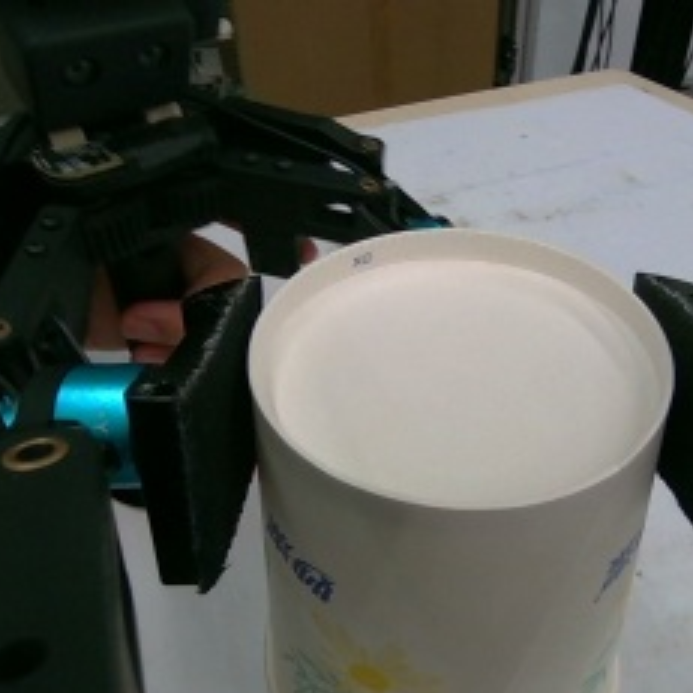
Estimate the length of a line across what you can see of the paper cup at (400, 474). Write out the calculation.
Physical span ≈ 4.9 cm
Endpoints: (262, 474), (652, 474)
Span in the image = 652 - 262 = 390 px
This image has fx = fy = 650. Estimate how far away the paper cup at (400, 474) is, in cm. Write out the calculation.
Depth = focal length * physical span / span in the image = 650 * 4.9 / 390 = 8.2 cm
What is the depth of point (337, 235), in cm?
18.5
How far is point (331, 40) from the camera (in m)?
1.663
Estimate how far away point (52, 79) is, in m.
0.148
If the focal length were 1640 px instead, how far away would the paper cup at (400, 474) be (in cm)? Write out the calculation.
Depth = focal length * physical span / span in the image = 1640 * 4.9 / 390 = 20.6 cm
